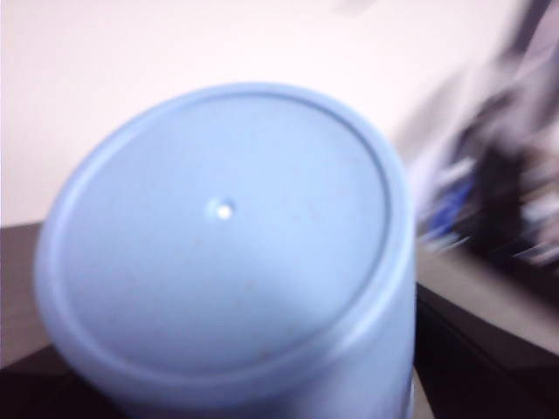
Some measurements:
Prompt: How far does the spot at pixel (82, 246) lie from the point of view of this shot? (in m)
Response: 0.07 m

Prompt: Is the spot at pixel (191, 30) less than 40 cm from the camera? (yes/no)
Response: No

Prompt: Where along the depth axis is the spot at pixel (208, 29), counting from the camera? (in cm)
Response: 70 cm

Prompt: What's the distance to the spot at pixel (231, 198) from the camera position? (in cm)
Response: 7 cm

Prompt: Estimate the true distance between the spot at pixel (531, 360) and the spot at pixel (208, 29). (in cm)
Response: 75 cm

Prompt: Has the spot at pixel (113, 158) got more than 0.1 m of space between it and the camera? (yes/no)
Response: No

